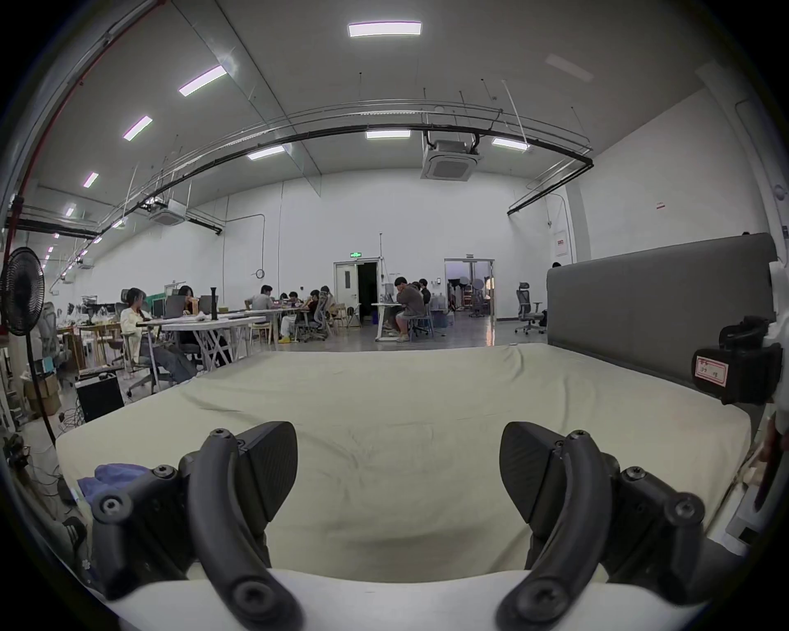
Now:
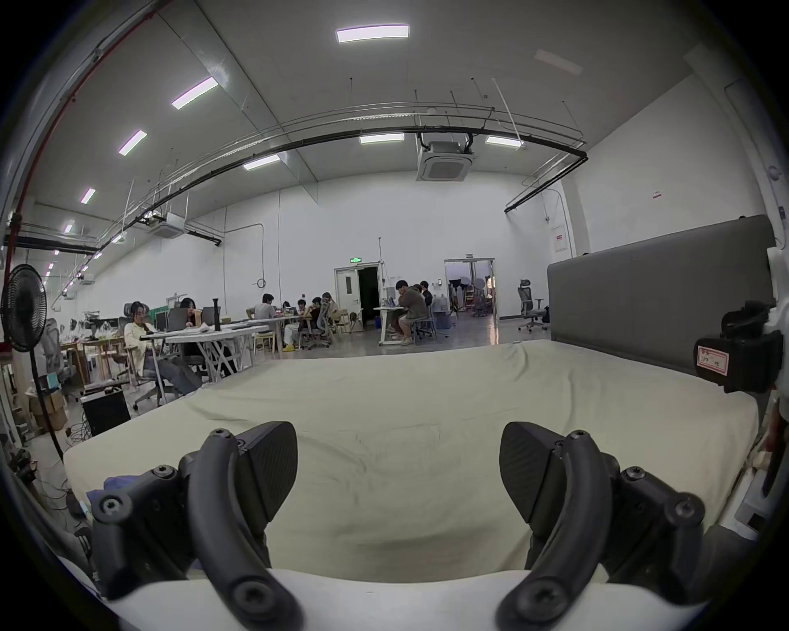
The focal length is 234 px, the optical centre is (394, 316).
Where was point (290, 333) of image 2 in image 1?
[287, 325]
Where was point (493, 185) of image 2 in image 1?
[497, 187]
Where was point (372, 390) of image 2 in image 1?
[367, 385]
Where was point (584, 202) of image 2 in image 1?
[588, 208]
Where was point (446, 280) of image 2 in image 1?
[446, 279]
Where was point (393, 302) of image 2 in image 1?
[391, 298]
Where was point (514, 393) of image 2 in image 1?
[508, 395]
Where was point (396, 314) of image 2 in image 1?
[393, 311]
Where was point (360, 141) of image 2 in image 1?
[366, 136]
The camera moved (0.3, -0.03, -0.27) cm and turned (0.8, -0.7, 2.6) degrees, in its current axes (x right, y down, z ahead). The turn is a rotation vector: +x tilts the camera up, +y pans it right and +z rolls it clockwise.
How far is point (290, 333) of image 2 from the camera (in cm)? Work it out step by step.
Same point in image 1: (287, 325)
Lens distortion: too large to triangulate
Depth ~ 469.8 cm
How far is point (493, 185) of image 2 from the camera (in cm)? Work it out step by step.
Same point in image 1: (497, 187)
Lens distortion: too large to triangulate
Depth ~ 701.8 cm
